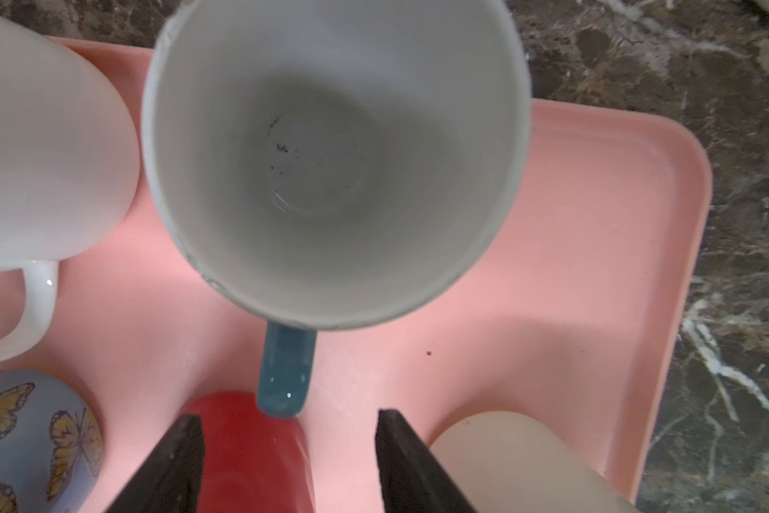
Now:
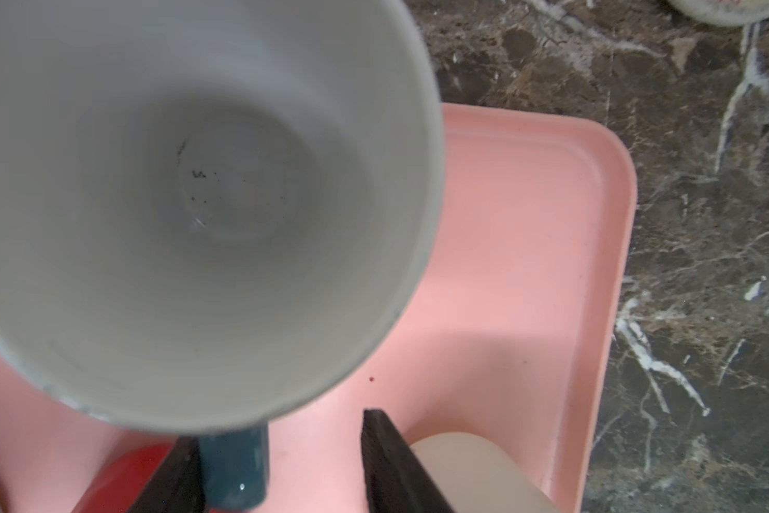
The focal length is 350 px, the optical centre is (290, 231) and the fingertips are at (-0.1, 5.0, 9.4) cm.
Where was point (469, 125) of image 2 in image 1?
[540, 118]
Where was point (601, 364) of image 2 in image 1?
[664, 363]
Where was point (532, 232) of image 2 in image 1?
[597, 225]
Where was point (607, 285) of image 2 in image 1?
[674, 283]
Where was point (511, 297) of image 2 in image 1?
[571, 287]
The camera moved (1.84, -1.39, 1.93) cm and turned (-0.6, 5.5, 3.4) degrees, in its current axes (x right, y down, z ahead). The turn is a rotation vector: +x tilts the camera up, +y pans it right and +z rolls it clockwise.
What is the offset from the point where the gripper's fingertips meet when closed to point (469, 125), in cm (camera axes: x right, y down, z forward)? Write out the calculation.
Same point in image 1: (540, 118)
Lens distortion: small
Corrected for the turn = (540, 118) rotated by (0.6, -5.5, -3.4) degrees = (486, 108)
Parallax in x = 486 − 469 = 17 px
Pixels from centre = 486 − 290 = 196 px
Depth = (focal length × move right − pixels from centre × move ahead) / parallax = (350 × 1.84 − 196 × 1.93) / 17 = (644 − 378.28) / 17 = 265.72 / 17 = 15.6 cm
Right of the camera ≈ 8.0 cm
Down from the camera ≈ -4.5 cm
From the fingertips = (right, down, depth) − fingertips = (8.0, -4.5, 15.6) − (-0.1, 5.0, 9.4) = (8.1, -9.5, 6.2) cm
Between the fingers? no
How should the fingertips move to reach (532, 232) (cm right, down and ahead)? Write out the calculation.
Same point in image 1: (597, 225)
Lens distortion: small
Corrected for the turn = (597, 225) rotated by (0.6, -5.5, -3.4) degrees = (541, 206)
Parallax in y = 206 − 232 = -26 px
Pixels from centre = 206 − 231 = -25 px
Depth = (focal length × move down − pixels from centre × move ahead) / parallax = (350 × (-1.39) − (-25) × 1.93) / (-26) = (-486.5 − (-48.25)) / (-26) = -438.25 / (-26) = 16.9 cm
Right of the camera = (x − centre x) × depth / focal length = (532 − 290) × 16.9 / 350 = 11.7 cm
Down from the camera = (y − centre y) × depth / focal length = (232 − 231) × 16.9 / 350 = 0.0 cm
From the fingertips = (right, down, depth) − fingertips = (11.7, 0.0, 16.9) − (-0.1, 5.0, 9.4) = (11.8, -5.0, 7.5) cm
Between the fingers? no
